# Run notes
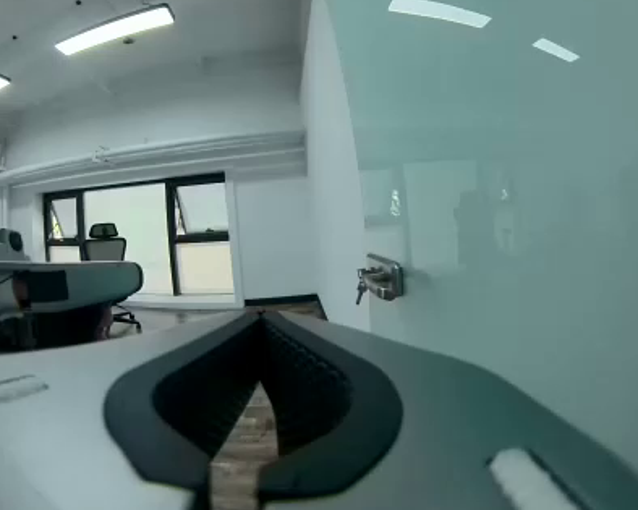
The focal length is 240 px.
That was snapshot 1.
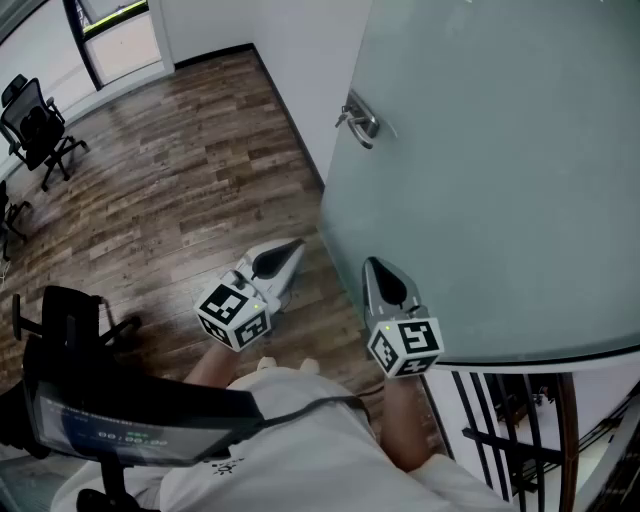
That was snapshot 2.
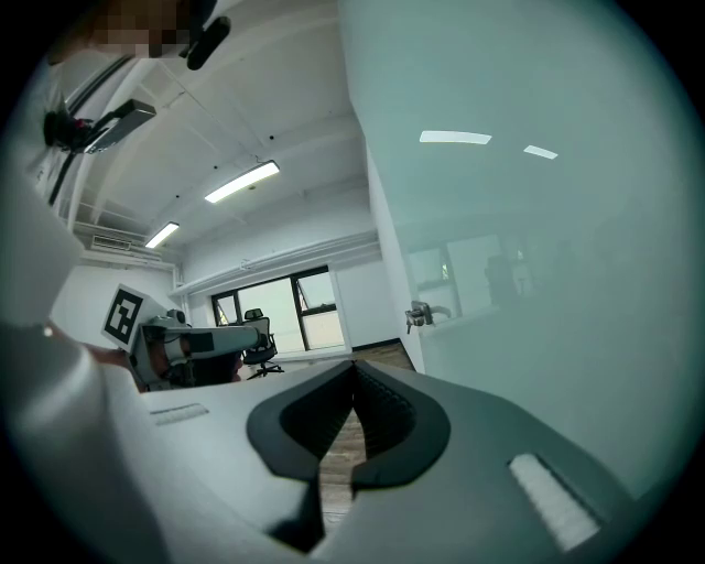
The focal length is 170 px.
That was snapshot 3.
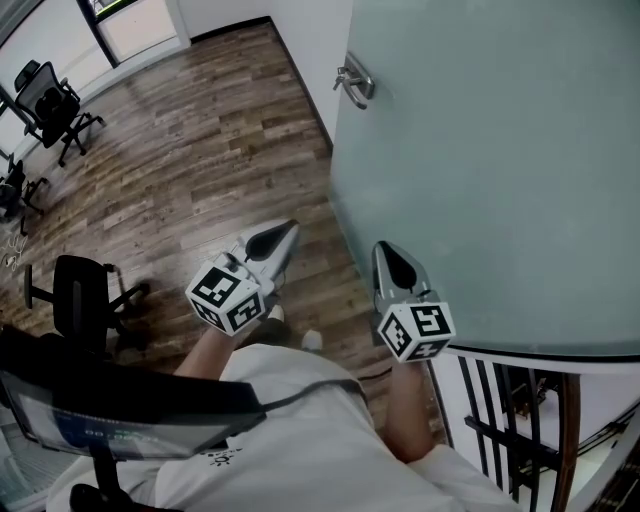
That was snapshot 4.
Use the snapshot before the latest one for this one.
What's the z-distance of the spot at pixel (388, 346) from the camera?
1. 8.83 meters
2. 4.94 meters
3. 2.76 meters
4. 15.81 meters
3.

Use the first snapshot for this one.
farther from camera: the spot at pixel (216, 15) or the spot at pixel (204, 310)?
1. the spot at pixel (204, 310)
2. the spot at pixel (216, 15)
1.

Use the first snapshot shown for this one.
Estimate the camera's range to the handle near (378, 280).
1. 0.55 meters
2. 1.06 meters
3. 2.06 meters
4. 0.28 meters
1.

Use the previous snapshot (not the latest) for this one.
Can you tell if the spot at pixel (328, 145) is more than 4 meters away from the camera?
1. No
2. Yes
1.

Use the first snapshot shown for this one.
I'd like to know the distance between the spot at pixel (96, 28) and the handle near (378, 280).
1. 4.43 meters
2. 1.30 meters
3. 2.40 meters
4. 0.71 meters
3.

